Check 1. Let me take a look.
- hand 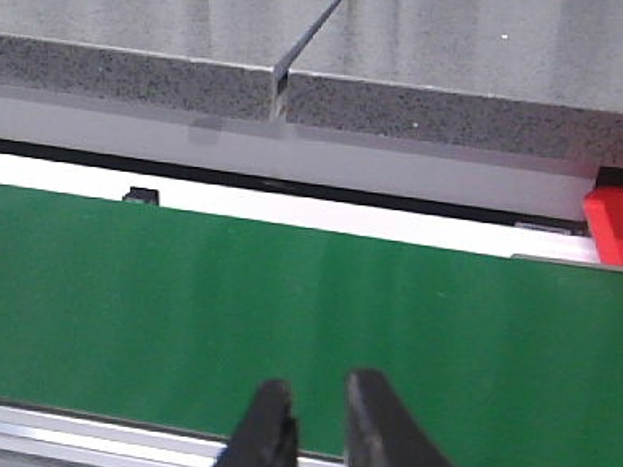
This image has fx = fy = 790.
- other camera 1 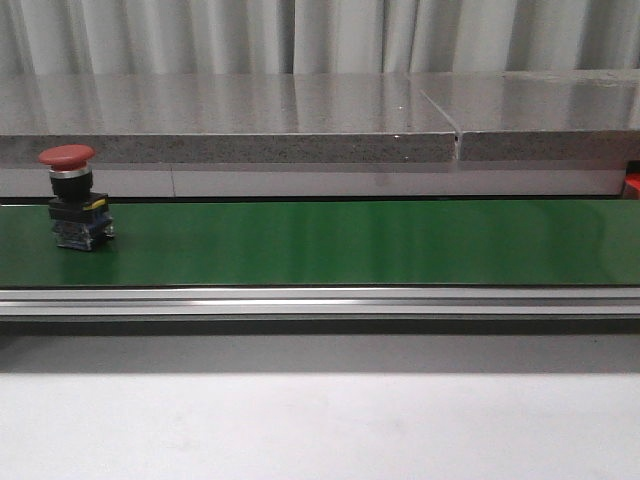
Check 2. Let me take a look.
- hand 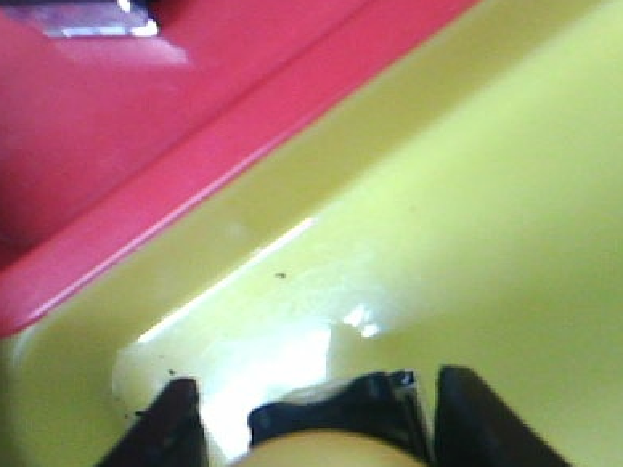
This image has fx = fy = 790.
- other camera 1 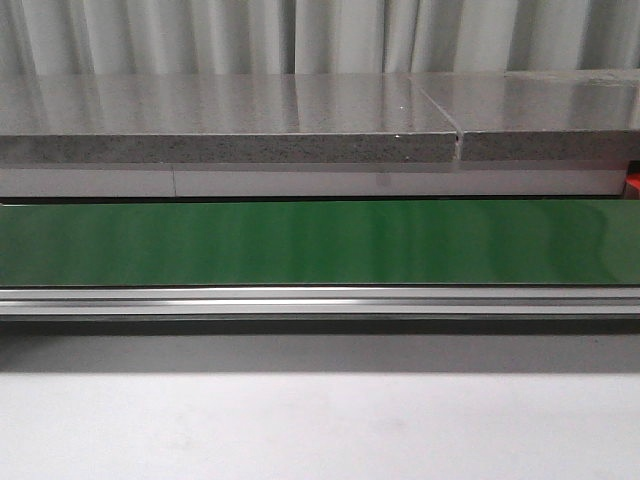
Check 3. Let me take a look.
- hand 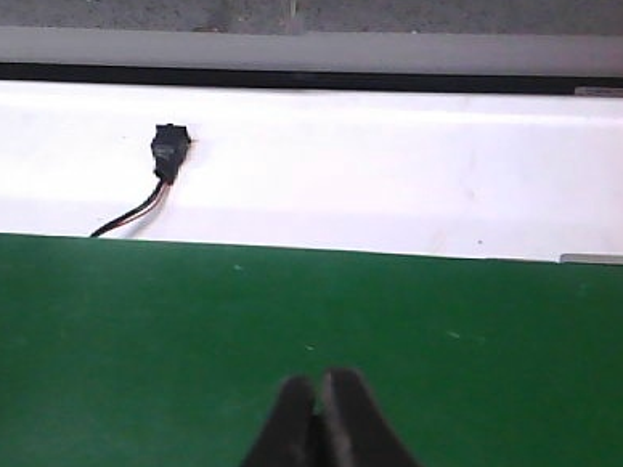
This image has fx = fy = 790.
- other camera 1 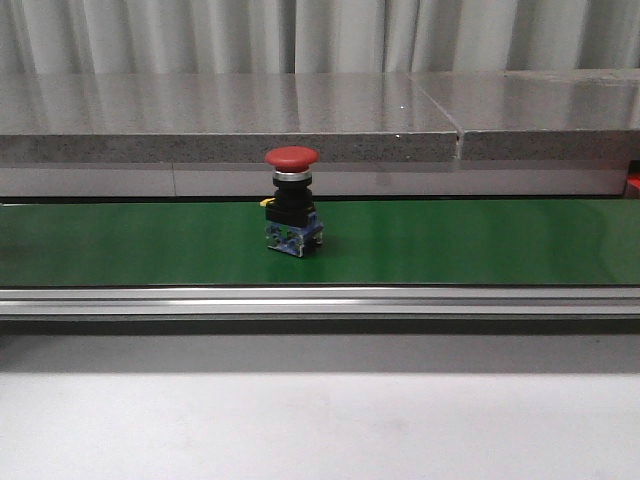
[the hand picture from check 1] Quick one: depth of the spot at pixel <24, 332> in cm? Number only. 30.3
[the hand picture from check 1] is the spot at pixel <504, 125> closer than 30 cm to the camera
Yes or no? no
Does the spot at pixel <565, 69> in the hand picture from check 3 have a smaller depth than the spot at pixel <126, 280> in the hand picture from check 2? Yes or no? no
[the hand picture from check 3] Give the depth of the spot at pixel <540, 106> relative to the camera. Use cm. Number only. 50.5
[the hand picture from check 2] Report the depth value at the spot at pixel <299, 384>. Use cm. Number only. 20.2
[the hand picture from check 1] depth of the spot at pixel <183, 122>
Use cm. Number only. 57.3
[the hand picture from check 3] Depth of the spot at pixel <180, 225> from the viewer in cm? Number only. 48.0
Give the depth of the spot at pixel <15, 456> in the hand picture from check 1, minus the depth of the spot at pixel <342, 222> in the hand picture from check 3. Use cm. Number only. -17.5
